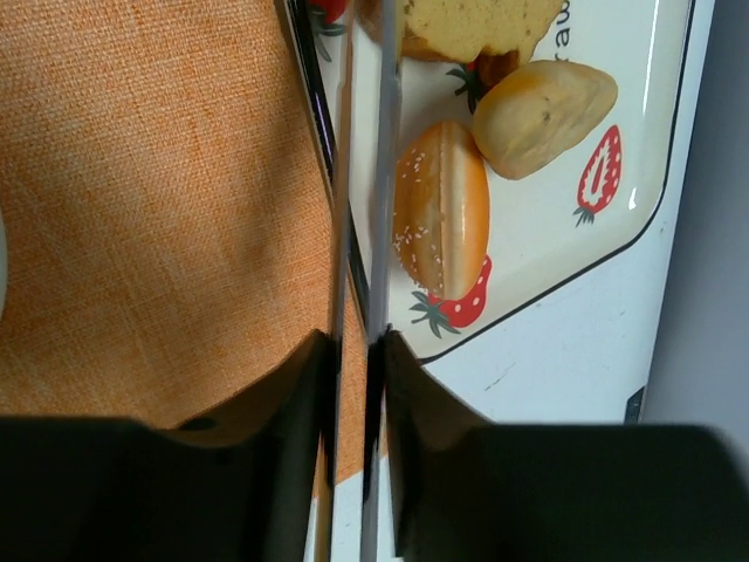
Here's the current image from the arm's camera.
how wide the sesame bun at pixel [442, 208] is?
Just about 4.4 cm.
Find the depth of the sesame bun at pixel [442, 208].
Close to 20.2 cm.
